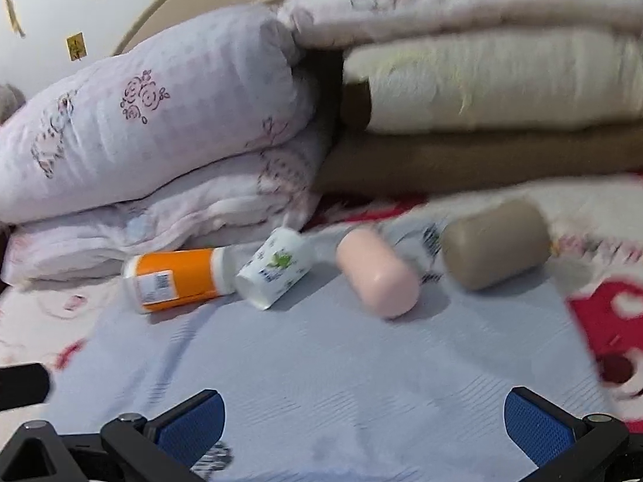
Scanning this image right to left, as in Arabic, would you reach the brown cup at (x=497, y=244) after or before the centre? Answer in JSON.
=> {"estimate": "before"}
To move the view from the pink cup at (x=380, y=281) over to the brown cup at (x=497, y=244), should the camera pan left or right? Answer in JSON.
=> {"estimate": "right"}
